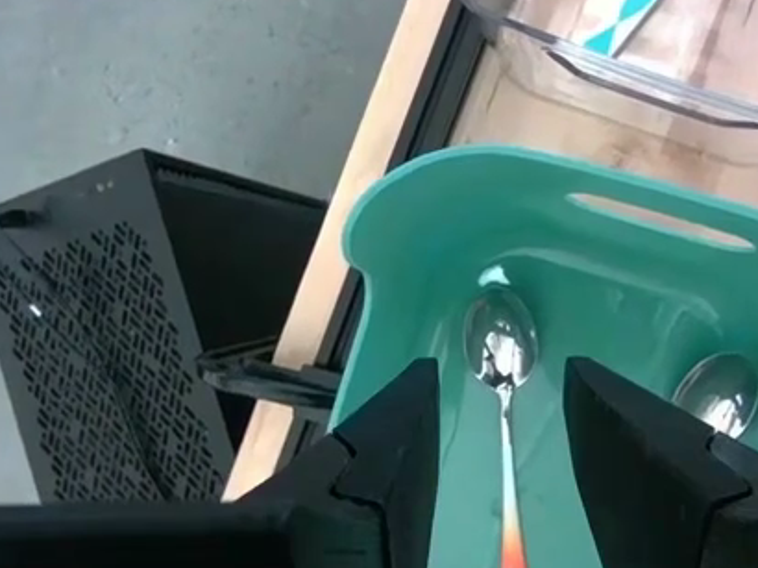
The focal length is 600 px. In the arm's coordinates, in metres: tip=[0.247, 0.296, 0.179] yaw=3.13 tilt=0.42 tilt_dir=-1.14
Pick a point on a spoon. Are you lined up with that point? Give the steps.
Spoon: pixel (720, 389)
Spot straight below the gripper: (540, 332)
Offset right in the image ≈ 0.074 m
Offset up in the image ≈ -0.022 m
Image right, in the arm's axes = (cos(yaw), sin(yaw)) = (cos(3.13), sin(3.13)) = (-1.000, 0.012)
Image up, in the arm's axes = (-sin(yaw), cos(yaw)) = (-0.012, -1.000)
Move = offset right × image right + offset up × image up = 0.074 × (-1.000, 0.012) + (-0.022) × (-0.012, -1.000) = (-0.074, 0.023) m
New position = tip + move = (0.247, 0.296) + (-0.074, 0.023) = (0.173, 0.319) m
Length of the move = √((-0.074)² + 0.023²) = 0.077 m
Lined up (within 0.02 m)? 0.077 ≥ 0.02, so no
